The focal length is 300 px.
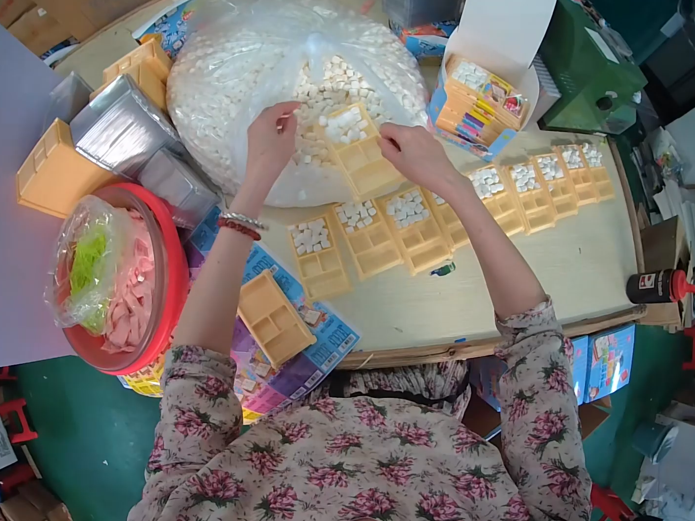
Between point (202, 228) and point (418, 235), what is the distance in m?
0.38

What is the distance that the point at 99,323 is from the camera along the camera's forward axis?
37.2 cm

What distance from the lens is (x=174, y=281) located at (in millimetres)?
377

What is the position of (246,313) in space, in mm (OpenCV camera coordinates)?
(-156, 83, 446)

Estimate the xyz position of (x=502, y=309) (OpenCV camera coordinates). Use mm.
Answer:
(184, 56, 318)

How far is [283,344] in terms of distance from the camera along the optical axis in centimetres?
44.2

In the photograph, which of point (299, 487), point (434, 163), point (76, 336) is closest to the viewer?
point (299, 487)

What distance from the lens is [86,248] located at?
1.204 feet

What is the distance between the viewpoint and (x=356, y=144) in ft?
1.28

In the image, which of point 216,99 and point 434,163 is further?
point 216,99

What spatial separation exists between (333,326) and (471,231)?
0.886ft

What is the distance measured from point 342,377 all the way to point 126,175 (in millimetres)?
542

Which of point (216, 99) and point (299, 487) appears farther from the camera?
point (216, 99)

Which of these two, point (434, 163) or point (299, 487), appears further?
point (434, 163)

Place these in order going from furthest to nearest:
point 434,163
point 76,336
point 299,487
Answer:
point 76,336, point 434,163, point 299,487

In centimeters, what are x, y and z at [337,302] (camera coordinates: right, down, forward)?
(-1.7, 6.7, 48.7)

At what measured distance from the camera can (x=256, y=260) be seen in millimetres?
491

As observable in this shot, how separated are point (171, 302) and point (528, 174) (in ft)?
2.14

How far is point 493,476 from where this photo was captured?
171mm

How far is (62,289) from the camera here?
1.126 ft

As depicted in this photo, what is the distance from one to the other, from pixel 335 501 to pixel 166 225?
41.5 cm

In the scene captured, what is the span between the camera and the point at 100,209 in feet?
1.07

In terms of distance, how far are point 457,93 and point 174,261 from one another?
0.51 m
